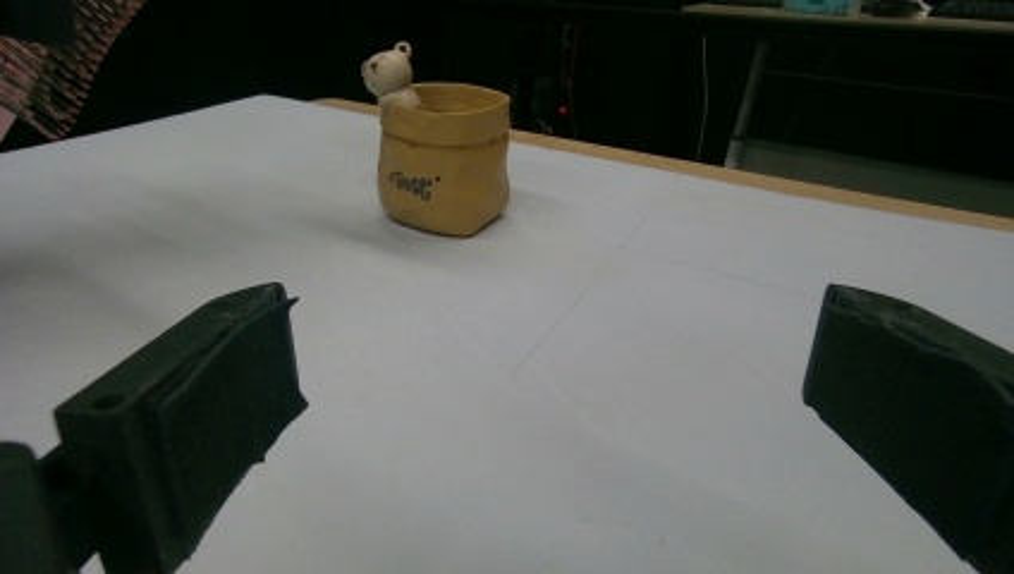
Quick check: width of the pouch (m)? Answer in JSON.
Answer: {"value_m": 0.077}
What's the distance to the bear from the camera position (m)? Answer in JSON.
Answer: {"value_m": 0.288}
How much distance separates the camera from the pouch (m)? Answer in JSON.
Answer: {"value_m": 0.293}
